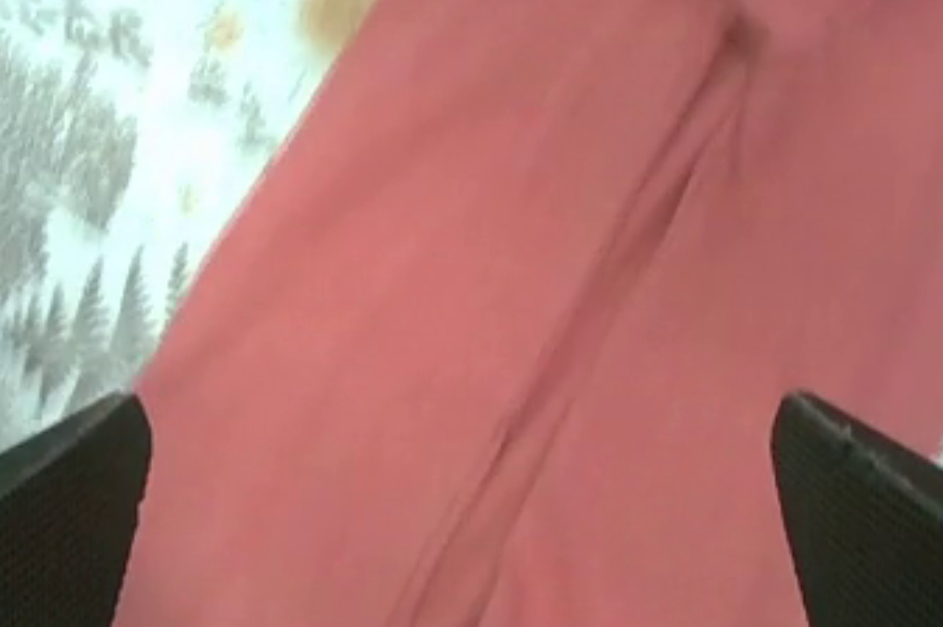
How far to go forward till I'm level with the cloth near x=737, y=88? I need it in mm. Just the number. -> 208
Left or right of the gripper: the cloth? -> right
